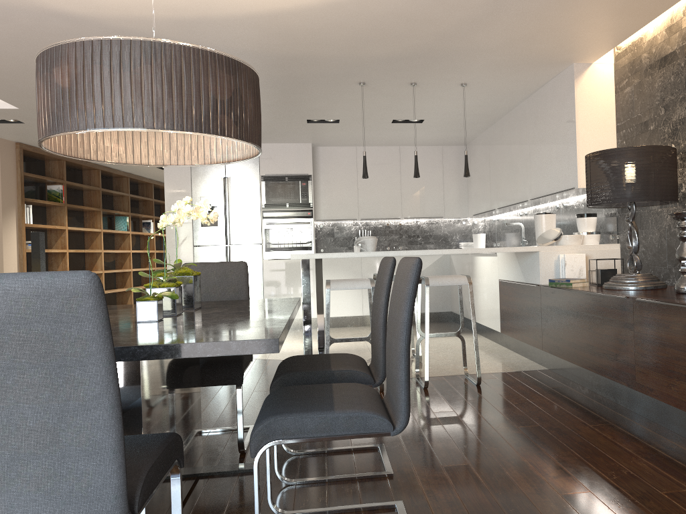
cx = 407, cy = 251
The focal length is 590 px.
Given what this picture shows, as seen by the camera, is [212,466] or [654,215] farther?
[654,215]

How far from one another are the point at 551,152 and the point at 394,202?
130 inches

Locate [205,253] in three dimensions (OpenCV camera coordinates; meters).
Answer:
(-2.65, 0.04, 7.71)

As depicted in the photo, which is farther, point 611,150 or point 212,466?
point 611,150

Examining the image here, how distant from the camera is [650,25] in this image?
171 inches

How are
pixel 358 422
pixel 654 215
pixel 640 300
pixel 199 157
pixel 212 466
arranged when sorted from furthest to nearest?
pixel 654 215 → pixel 640 300 → pixel 212 466 → pixel 199 157 → pixel 358 422

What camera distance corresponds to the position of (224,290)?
3.35m

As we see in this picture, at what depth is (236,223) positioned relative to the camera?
7.76m

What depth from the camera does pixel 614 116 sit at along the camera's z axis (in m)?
4.89

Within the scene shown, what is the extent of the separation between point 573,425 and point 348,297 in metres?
5.04

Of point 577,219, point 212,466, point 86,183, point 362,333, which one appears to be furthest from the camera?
point 86,183

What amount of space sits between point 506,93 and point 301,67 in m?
2.06

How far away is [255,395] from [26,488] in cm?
302

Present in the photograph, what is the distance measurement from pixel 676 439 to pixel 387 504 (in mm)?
1587

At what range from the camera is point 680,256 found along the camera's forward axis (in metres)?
3.48

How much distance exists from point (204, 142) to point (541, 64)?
3.43 m

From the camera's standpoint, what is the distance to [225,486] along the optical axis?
2.54 metres

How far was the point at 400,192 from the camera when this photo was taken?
27.3 feet

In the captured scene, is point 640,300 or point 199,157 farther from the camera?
point 640,300

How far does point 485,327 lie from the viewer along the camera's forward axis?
21.7 feet

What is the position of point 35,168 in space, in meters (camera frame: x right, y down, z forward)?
(-5.04, -1.12, 7.97)

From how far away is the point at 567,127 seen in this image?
500cm

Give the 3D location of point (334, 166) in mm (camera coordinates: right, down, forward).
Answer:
(-1018, -1182, 8205)
